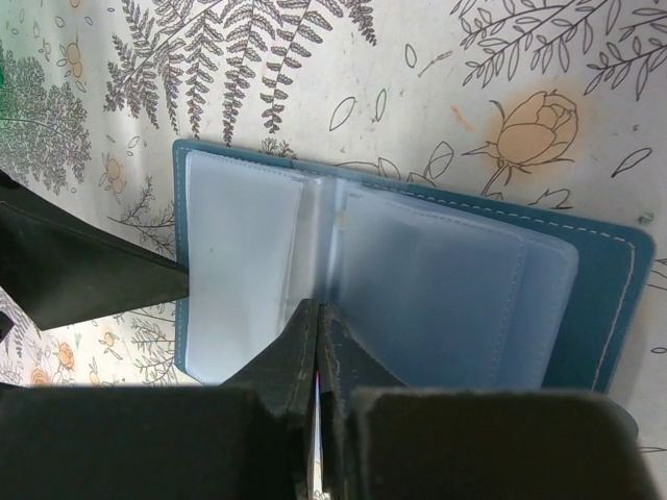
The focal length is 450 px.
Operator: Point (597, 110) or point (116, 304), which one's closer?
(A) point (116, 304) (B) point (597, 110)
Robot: (B) point (597, 110)
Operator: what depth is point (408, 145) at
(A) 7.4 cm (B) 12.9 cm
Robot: (B) 12.9 cm
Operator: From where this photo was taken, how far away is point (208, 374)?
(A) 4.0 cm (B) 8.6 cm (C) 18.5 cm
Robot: (C) 18.5 cm
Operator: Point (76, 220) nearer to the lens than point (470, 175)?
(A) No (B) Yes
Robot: (A) No
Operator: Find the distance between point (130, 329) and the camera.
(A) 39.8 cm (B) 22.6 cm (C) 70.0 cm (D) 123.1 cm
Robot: (B) 22.6 cm
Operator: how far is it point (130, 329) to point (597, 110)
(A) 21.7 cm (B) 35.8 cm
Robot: (A) 21.7 cm
